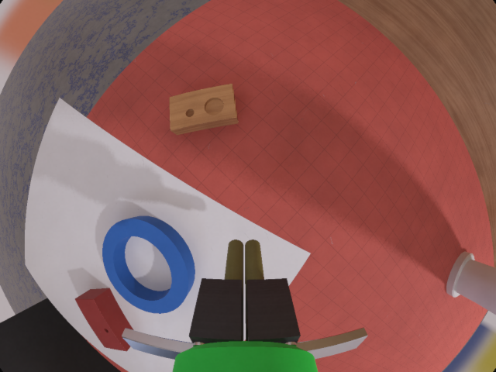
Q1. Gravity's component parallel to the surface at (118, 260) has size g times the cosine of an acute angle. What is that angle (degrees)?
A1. 0 deg.

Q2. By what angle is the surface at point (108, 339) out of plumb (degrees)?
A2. 90 deg.

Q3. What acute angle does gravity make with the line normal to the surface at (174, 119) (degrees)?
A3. 0 deg.

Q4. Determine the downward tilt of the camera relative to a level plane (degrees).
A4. 89 deg.

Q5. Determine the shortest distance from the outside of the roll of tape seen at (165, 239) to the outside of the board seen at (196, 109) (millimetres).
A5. 92 mm.

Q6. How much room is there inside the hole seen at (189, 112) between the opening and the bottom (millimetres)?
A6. 5 mm.

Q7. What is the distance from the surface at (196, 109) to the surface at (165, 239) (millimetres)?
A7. 128 mm.

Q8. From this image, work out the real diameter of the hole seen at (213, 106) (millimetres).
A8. 19 mm.

